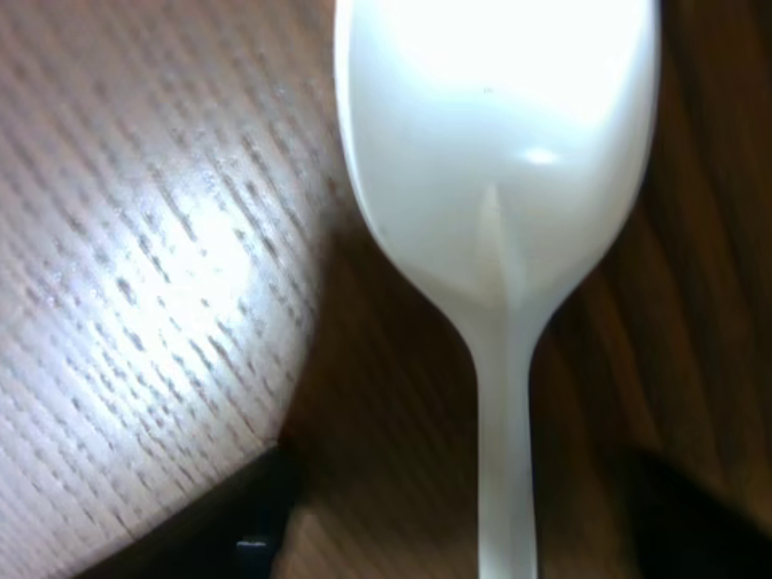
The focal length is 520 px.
Laterally, the white spoon seen at 497,89 lies away from the gripper tips by 0.7 cm right.
In this camera frame, the fingers aim at the white spoon seen at 497,89 once they move up.
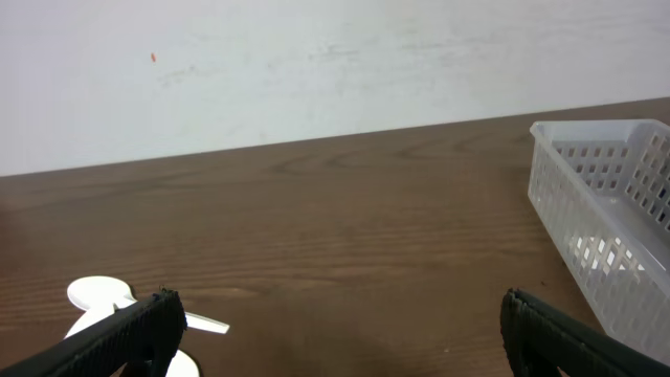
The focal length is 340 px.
Laterally, the white spoon seen at 94,291 lies away from the gripper tips by 23.0 cm left.
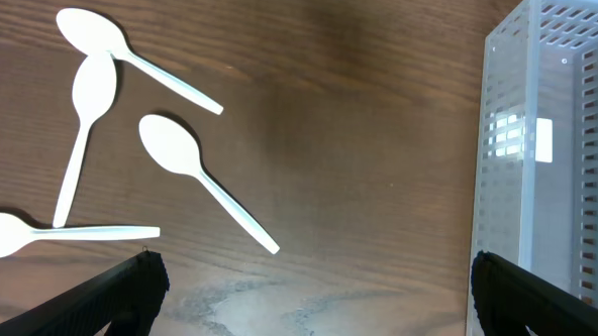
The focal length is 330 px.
Laterally, the white plastic utensil seen at 12,234 lies away from the gripper tips by 25.9 cm left.
